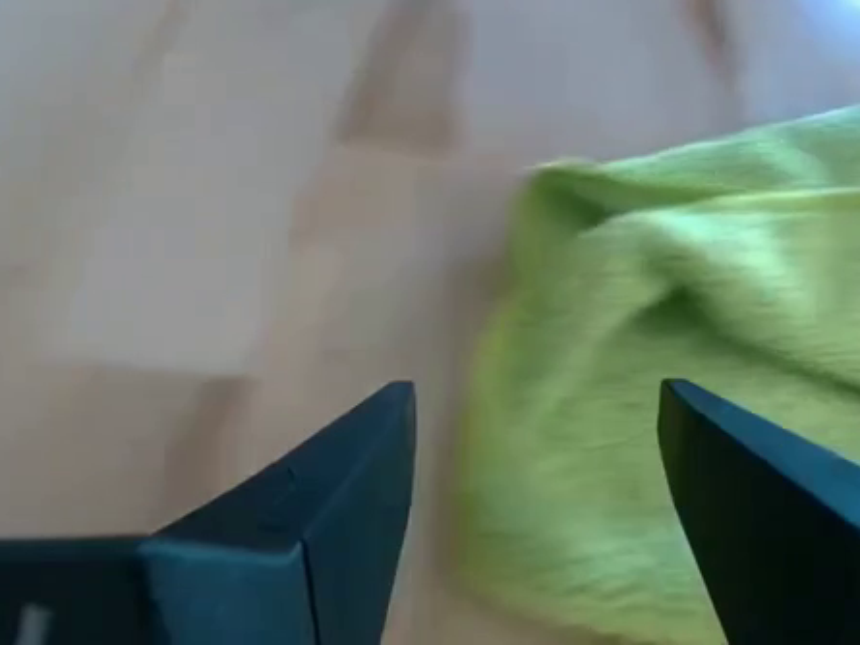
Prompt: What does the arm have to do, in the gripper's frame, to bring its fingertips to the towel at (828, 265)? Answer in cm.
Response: 6.5 centimeters to the right, 1.5 centimeters up, 3.4 centimeters forward.

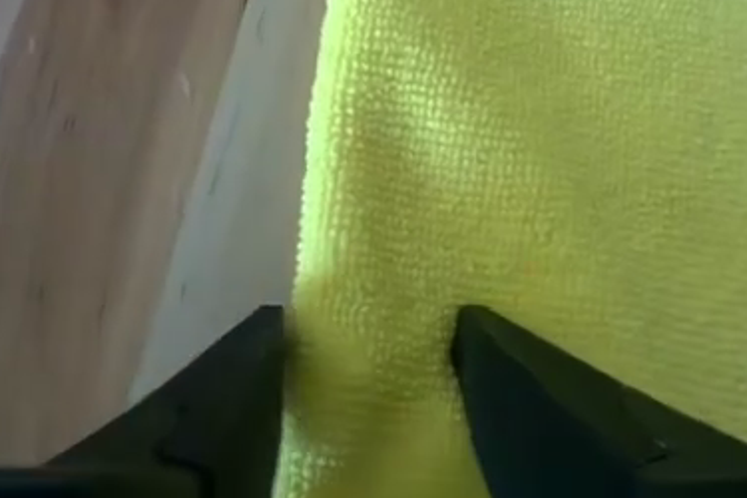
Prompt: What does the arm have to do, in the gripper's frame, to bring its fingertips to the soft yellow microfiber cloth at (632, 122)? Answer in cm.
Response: 4.4 centimeters to the right, 3.4 centimeters up, 1.6 centimeters forward.

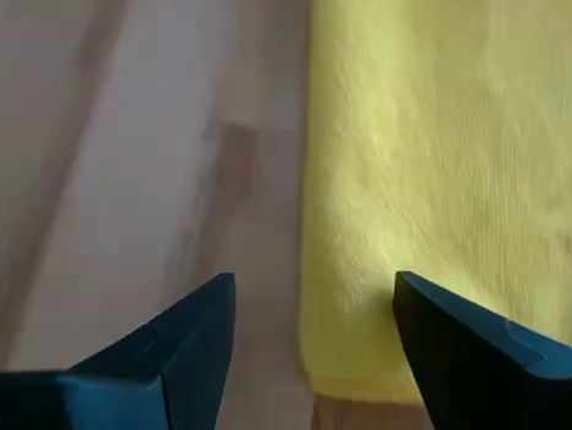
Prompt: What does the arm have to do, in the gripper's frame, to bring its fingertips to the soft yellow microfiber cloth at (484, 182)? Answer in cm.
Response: 6.0 centimeters to the right, 2.1 centimeters up, 3.4 centimeters forward.

